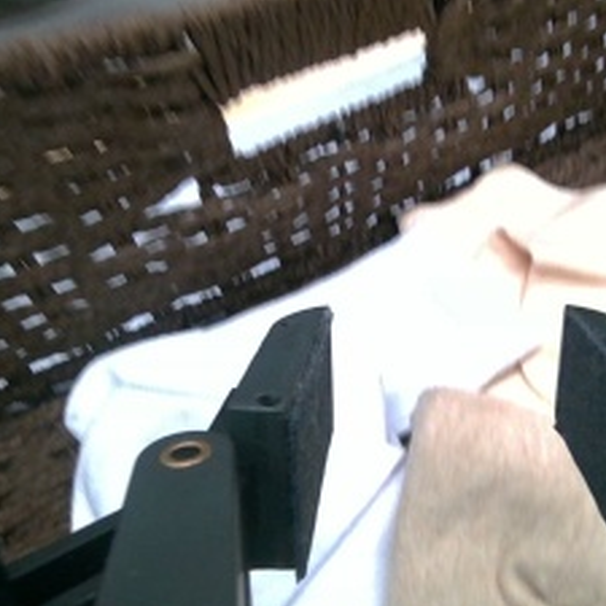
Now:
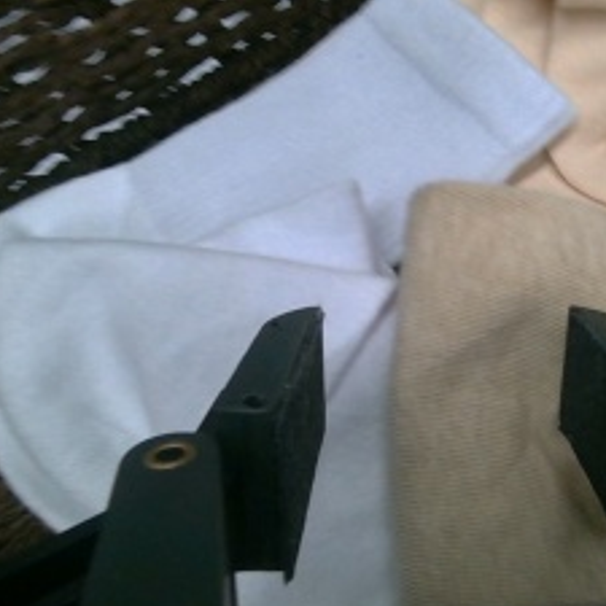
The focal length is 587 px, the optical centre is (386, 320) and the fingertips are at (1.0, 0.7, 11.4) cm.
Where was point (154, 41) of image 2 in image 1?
[242, 248]
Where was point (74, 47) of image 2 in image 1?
[192, 250]
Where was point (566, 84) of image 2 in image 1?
[536, 317]
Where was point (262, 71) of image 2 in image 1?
[312, 273]
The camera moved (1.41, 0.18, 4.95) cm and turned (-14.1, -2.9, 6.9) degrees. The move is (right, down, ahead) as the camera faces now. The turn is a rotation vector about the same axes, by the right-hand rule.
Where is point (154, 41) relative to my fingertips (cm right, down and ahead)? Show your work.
Same point in image 1: (242, 248)
Lens distortion: small
Corrected for the turn = (242, 248) rotated by (14.1, 2.9, -6.9) degrees = (249, 113)
Parallax in x = 249 - 154 = 95 px
Pixels from centre = 249 - 386 = -137 px
Depth = (focal length · move right - pixels from centre · move ahead) / parallax = (587 · 1.41 - (-137) · 4.95) / 95 = (827.67 - (-678.15)) / 95 = 1505.82 / 95 = 15.9 cm
Right of the camera = (x - centre x) · depth / focal length = (154 - 386) · 15.9 / 587 = -6.3 cm
Down from the camera = (y - centre y) · depth / focal length = (41 - 320) · 15.9 / 587 = -7.6 cm
From the fingertips = (right, down, depth) - fingertips = (-6.3, -7.6, 15.9) - (1.0, 0.7, 11.4) = (-7.3, -8.3, 4.5) cm
Between the fingers? no
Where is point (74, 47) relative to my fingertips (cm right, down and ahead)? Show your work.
Same point in image 1: (192, 250)
Lens distortion: small
Corrected for the turn = (192, 250) rotated by (14.1, 2.9, -6.9) degrees = (198, 122)
Parallax in x = 198 - 74 = 124 px
Pixels from centre = 198 - 386 = -188 px
Depth = (focal length · move right - pixels from centre · move ahead) / parallax = (587 · 1.41 - (-188) · 4.95) / 124 = (827.67 - (-930.6)) / 124 = 1758.27 / 124 = 14.2 cm
Right of the camera = (x - centre x) · depth / focal length = (74 - 386) · 14.2 / 587 = -7.5 cm
Down from the camera = (y - centre y) · depth / focal length = (47 - 320) · 14.2 / 587 = -6.6 cm
From the fingertips = (right, down, depth) - fingertips = (-7.5, -6.6, 14.2) - (1.0, 0.7, 11.4) = (-8.5, -7.3, 2.8) cm
Between the fingers? no
